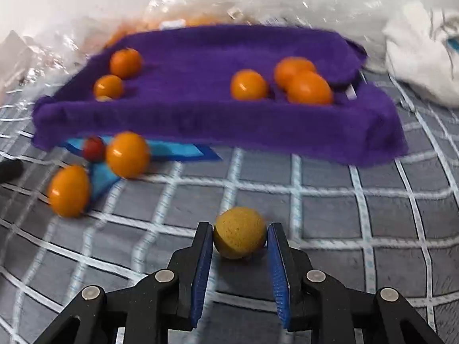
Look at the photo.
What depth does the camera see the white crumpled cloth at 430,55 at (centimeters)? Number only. 19.3
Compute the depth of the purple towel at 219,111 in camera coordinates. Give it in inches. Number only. 6.8
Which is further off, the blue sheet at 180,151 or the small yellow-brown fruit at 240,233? blue sheet
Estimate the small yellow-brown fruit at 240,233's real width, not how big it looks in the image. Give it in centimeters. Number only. 2.5
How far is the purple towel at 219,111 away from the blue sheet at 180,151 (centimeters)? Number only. 4.6
